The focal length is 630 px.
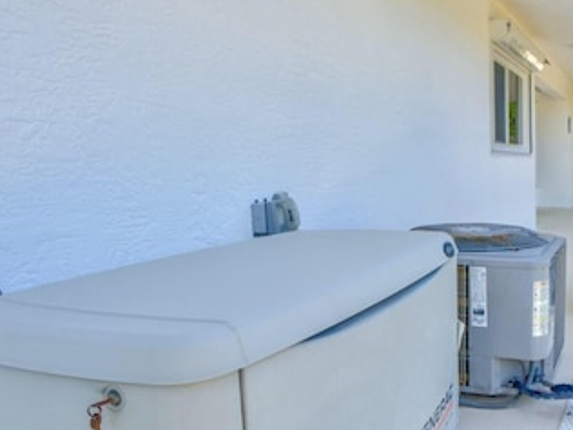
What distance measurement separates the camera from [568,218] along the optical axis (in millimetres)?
10421

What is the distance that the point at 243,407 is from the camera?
95 cm

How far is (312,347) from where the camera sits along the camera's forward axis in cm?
110

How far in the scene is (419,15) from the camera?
14.2ft

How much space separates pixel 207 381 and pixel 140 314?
18 centimetres

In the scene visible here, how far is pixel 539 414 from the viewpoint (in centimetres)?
239

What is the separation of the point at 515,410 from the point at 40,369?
2043 millimetres

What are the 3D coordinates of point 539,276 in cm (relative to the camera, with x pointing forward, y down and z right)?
(231, 23, 97)

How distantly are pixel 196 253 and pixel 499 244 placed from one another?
1.38m

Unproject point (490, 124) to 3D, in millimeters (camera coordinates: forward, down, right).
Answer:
(6262, -905, 2062)

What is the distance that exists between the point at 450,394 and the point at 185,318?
1.18m

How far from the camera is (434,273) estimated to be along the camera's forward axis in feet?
5.61

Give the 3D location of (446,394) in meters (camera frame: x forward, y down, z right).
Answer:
(1.82, 0.54, 0.49)

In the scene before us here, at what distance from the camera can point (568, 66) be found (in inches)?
410

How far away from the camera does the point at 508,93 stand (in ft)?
23.9

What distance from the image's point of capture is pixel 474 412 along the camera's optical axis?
245 cm

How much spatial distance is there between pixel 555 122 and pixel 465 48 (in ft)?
27.7
